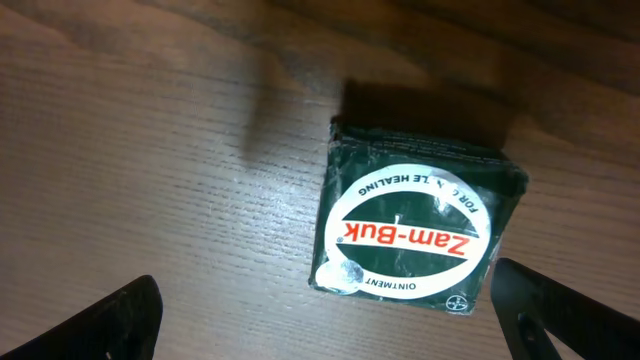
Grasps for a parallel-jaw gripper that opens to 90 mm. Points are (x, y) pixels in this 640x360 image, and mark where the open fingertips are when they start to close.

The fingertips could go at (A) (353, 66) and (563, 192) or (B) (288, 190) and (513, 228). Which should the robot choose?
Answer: B

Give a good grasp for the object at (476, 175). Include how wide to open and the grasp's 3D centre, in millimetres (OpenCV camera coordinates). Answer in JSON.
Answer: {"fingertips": [[292, 193], [509, 226]], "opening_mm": 86, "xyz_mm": [33, 12, 127]}

